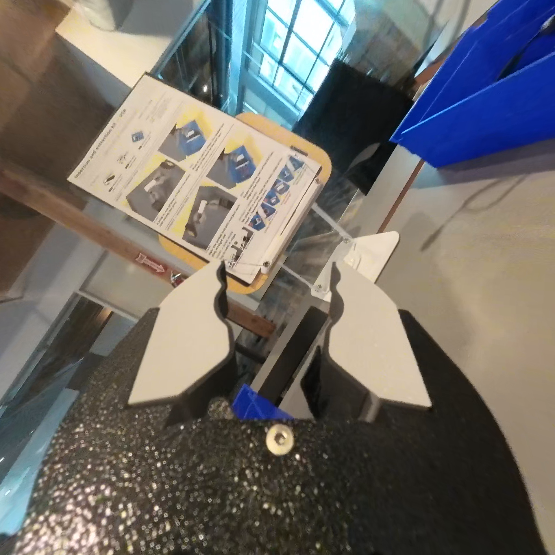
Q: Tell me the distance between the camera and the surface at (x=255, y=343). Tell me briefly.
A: Estimated at 2.99 m.
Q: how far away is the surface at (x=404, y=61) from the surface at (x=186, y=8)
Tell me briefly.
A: Close to 2.74 m.
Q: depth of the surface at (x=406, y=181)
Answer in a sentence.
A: It's roughly 0.50 m from the lens.
